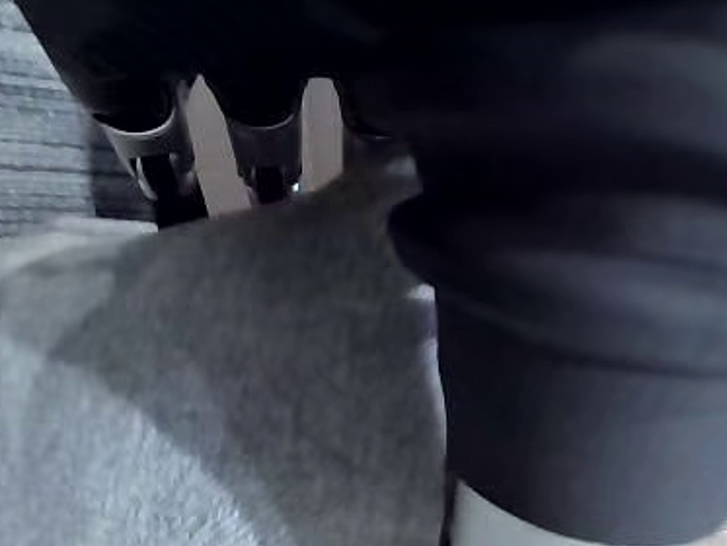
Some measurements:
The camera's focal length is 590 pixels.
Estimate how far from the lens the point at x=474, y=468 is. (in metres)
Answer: 0.07 metres
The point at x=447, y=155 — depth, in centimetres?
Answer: 6 centimetres
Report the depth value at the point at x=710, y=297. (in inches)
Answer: 2 inches
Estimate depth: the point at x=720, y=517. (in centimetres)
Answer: 6 centimetres
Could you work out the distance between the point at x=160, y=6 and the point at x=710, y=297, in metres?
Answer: 0.07 metres
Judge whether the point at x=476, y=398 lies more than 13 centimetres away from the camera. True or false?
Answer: false
